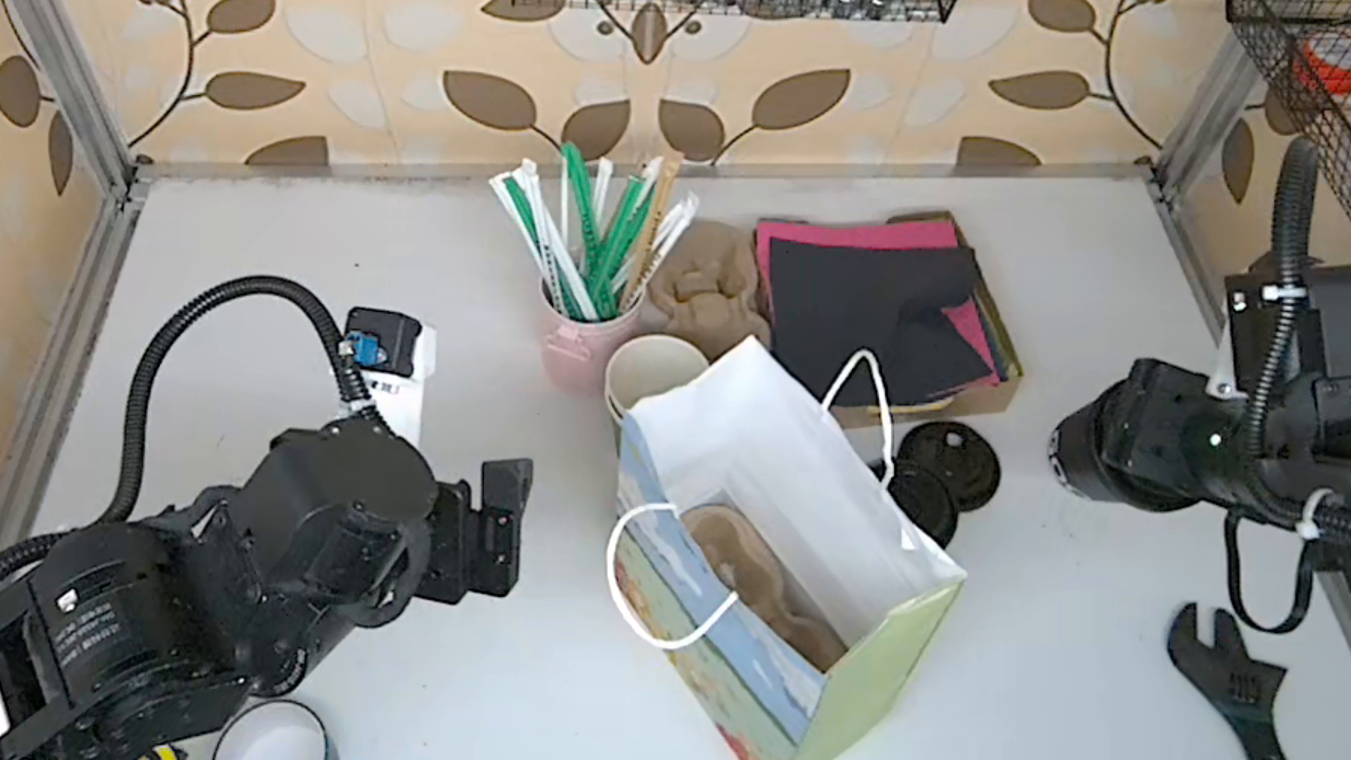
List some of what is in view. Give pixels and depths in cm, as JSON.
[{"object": "brown pulp cup carrier", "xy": [747, 561], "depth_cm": 90.5}, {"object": "green white paper bag", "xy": [793, 584], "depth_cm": 87.6}, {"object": "brown pulp cup carriers", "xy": [709, 297], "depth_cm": 104.8}, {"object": "red capped plastic bottle", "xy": [1330, 61], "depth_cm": 88.9}, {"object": "black adjustable wrench", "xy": [1246, 688], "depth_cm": 85.8}, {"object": "stack of coloured napkins", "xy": [861, 312], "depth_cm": 101.9}]
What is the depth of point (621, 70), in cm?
115.5
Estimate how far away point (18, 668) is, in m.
0.421
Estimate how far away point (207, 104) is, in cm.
120.5
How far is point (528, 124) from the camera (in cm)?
121.7
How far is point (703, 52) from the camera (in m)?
1.131
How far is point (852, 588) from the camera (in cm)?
80.3
